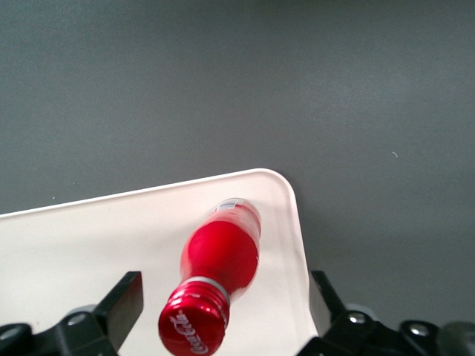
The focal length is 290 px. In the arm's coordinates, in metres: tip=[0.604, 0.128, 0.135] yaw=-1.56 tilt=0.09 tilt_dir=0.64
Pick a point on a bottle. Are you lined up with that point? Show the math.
Bottle: pixel (216, 274)
Where the gripper would land: (222, 276)
Error right in the picture ≈ -0.002 m
Error up in the picture ≈ 0.005 m
Picture right, in the arm's axes = (cos(yaw), sin(yaw)) = (cos(-1.56), sin(-1.56)) = (0.011, -1.000)
Picture up, in the arm's axes = (-sin(yaw), cos(yaw)) = (1.000, 0.011)
Move = error right · picture right + error up · picture up = -0.002 · (0.011, -1.000) + 0.005 · (1.000, 0.011) = (0.005, 0.002) m
Goal = tip + move = (0.604, 0.128) + (0.005, 0.002) = (0.609, 0.130) m
Length of the move = √(0.005² + 0.002²) = 0.005 m
Lined up (within 0.02 m)? 0.005 < 0.02, so yes
